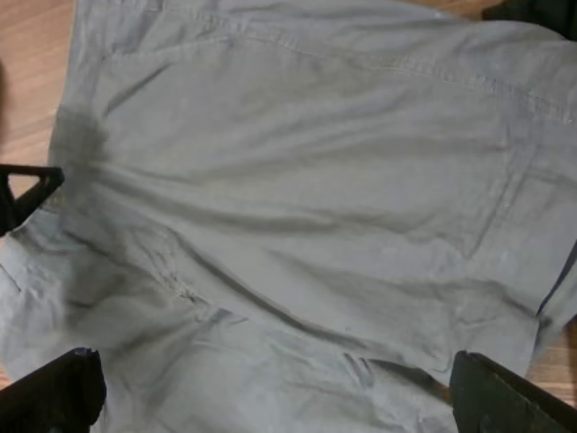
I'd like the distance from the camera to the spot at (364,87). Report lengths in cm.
Around 35.3 cm

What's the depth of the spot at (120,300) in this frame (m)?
Around 0.436 m

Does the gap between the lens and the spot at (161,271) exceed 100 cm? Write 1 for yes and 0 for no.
0

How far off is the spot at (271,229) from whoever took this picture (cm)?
Around 38.1 cm

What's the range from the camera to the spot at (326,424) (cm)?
Around 36.1 cm

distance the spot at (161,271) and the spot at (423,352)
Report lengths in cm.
Around 24.6 cm

